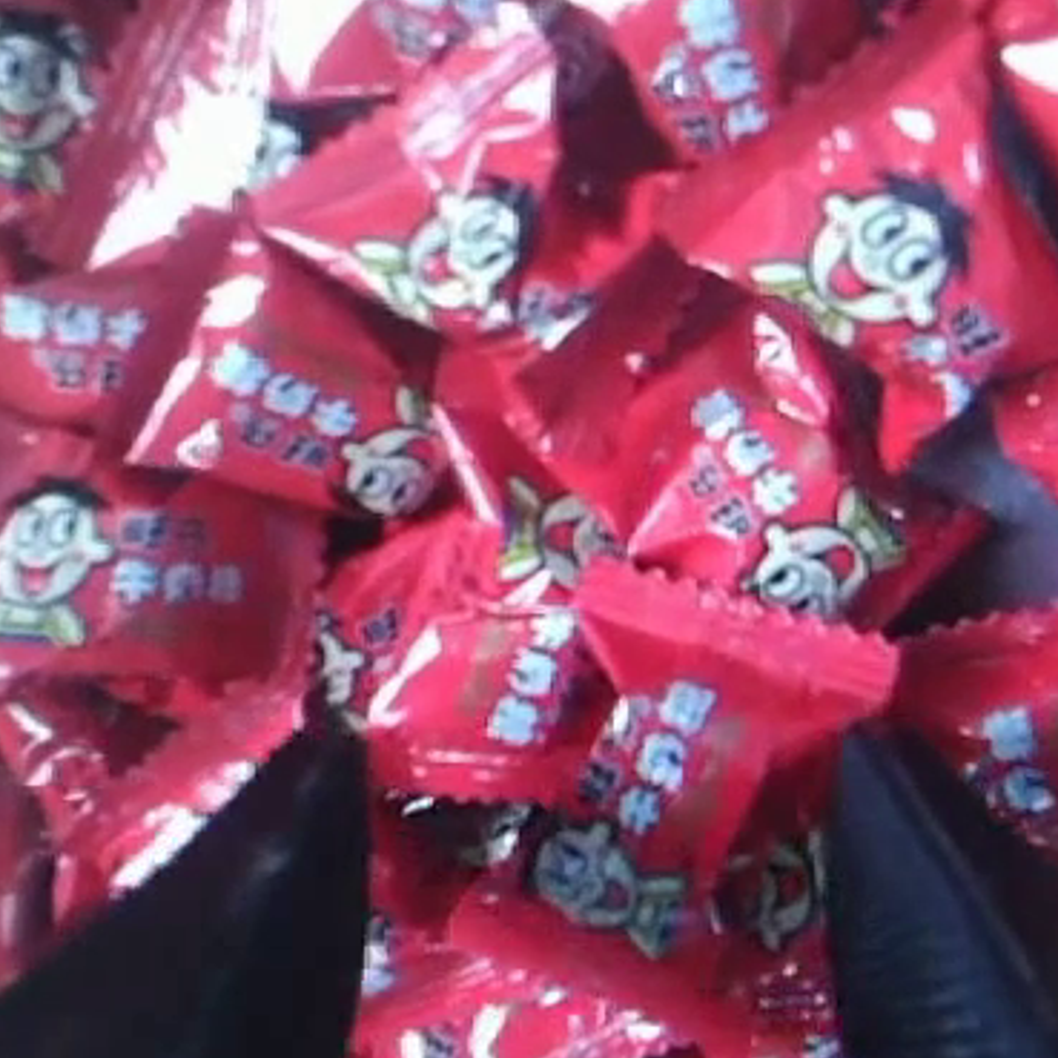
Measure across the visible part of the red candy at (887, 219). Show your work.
Actual size ≈ 2.8 cm
Opposite edges: (801, 103), (1002, 375)
Apparent size = sqrt((1002 - 801)^2 + (375 - 103)^2) = 338 px
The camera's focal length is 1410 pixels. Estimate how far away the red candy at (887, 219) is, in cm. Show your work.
Depth = focal length * actual size / apparent size = 1410 * 2.8 / 338 = 11.7 cm
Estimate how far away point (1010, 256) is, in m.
0.111
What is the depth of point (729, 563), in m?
0.129
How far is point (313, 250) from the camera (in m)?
0.126
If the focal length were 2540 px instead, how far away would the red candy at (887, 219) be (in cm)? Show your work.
Depth = focal length * actual size / apparent size = 2540 * 2.8 / 338 = 21.0 cm
